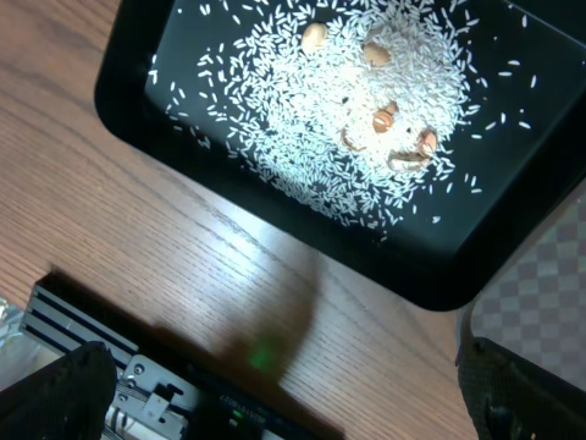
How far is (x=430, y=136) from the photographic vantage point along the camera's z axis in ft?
0.82

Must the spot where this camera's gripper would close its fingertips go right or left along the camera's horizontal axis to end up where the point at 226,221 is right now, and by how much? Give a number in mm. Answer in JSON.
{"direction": "left", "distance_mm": 47}

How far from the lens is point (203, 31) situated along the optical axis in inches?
10.07

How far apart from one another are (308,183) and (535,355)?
0.694ft

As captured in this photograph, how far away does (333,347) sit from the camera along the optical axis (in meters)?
0.33

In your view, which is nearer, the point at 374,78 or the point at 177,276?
the point at 374,78

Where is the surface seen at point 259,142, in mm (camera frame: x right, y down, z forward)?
(-23, -54, 274)

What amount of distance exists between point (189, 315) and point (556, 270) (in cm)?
28.0

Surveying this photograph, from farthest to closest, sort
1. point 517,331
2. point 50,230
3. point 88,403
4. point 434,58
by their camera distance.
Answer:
1. point 50,230
2. point 517,331
3. point 434,58
4. point 88,403

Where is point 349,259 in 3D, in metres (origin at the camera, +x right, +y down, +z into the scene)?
(0.037, 0.026, 0.262)

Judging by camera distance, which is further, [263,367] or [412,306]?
[263,367]

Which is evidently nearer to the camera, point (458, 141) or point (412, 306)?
point (458, 141)

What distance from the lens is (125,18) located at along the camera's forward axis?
22.5 centimetres

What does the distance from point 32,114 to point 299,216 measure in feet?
0.72

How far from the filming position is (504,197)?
26.1 centimetres

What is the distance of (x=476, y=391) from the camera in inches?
3.26

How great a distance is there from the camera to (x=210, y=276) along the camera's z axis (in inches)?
12.64

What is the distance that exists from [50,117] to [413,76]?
26.3 cm

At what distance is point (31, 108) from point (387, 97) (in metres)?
0.26

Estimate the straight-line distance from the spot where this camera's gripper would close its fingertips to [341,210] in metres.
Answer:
0.20

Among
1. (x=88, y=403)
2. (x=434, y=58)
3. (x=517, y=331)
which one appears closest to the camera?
(x=88, y=403)

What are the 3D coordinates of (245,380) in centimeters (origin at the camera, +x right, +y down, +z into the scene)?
(-4.2, 14.3, 35.2)

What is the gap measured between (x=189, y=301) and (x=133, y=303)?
5.4 cm

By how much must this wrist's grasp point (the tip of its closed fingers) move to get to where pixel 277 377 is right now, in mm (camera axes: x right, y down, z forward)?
(-10, 103, 249)

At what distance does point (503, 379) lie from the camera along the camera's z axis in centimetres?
7.3

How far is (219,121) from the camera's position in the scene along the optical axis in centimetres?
27.4

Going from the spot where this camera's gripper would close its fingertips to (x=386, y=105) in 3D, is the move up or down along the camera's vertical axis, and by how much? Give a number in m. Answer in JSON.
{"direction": "up", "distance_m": 0.103}
